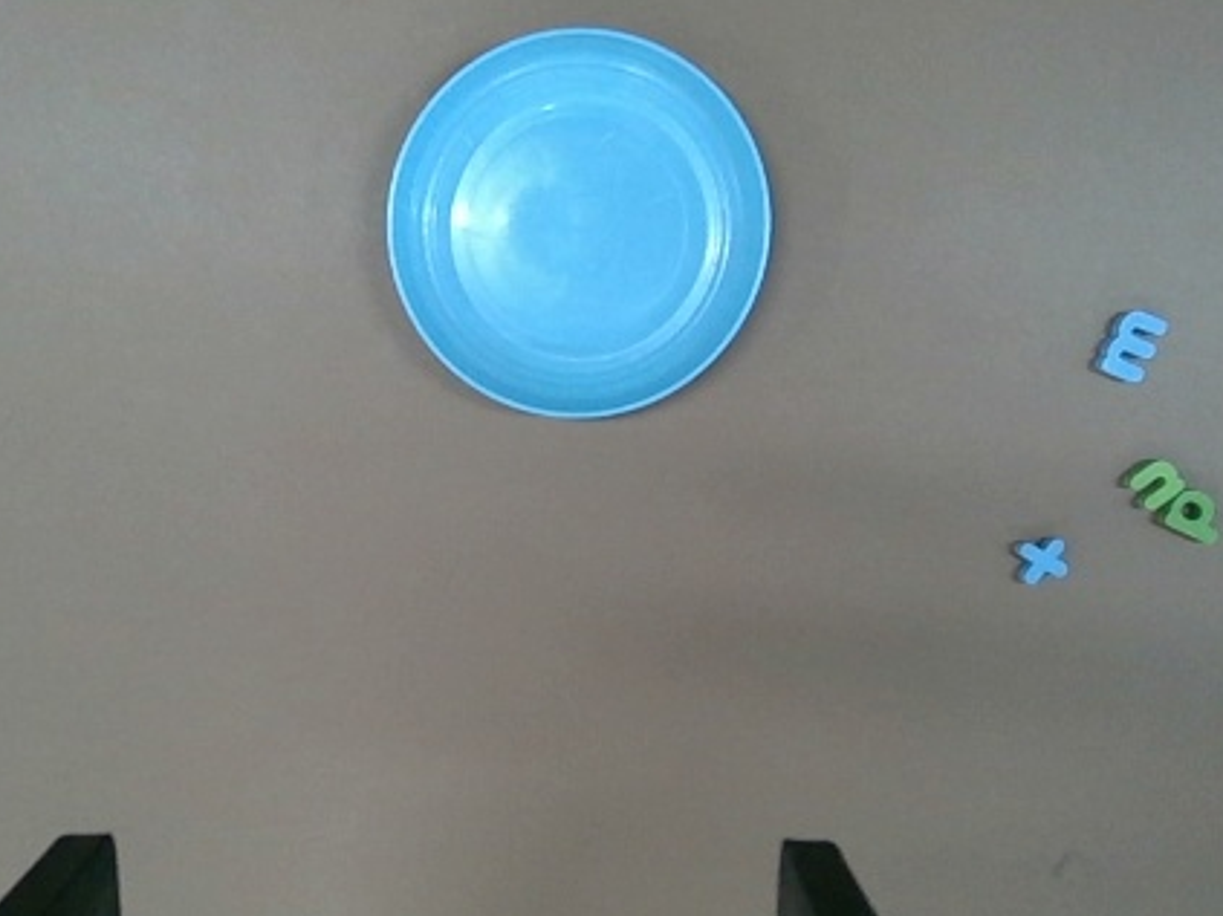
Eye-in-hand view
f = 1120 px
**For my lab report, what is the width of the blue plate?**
I'd estimate 19.6 cm.

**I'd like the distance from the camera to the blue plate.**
Roughly 59.7 cm.

